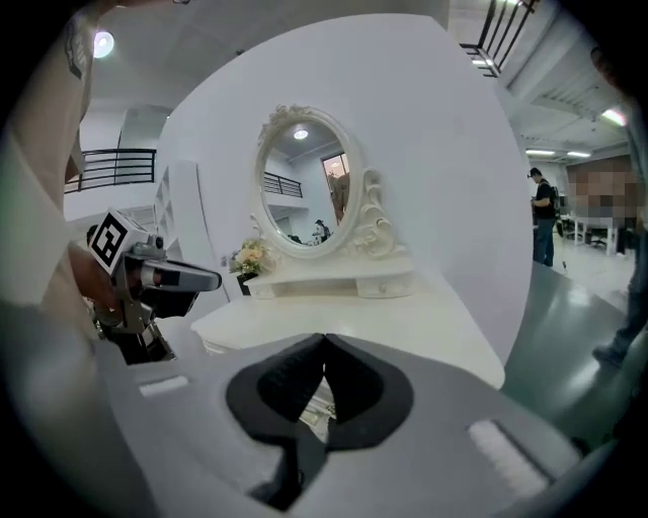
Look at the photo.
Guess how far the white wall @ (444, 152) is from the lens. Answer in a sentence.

In this image, the depth of the white wall @ (444, 152) is roughly 387 millimeters.

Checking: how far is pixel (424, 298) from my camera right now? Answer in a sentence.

The camera's distance to pixel (424, 298) comes out to 391 millimeters.

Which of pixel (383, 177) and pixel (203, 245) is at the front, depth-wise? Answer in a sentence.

Of pixel (383, 177) and pixel (203, 245), the one in front from the camera's view is pixel (383, 177).

